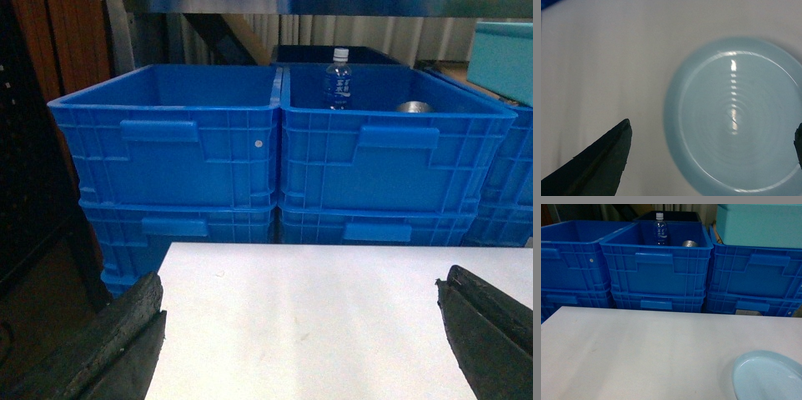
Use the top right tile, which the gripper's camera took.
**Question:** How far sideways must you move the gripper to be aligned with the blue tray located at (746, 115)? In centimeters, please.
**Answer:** Taken left-right from the claw, the blue tray located at (746, 115) is located 4.7 centimeters to the right.

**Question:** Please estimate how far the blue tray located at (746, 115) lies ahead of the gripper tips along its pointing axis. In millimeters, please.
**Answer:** Depth-wise, along the approach, the blue tray located at (746, 115) lies in front of the fingers by 99 millimeters.

